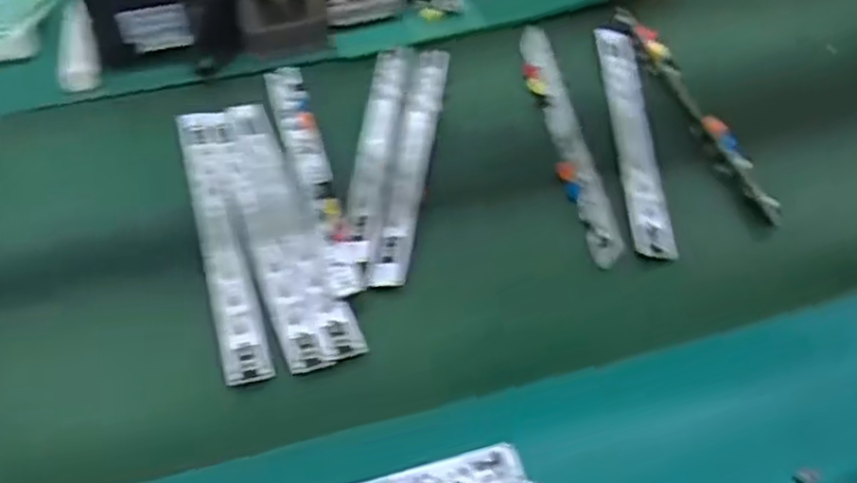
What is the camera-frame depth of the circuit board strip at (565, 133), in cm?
59.5
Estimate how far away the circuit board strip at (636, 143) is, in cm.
60.4
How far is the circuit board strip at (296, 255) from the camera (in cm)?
54.9
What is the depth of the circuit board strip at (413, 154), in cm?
59.0
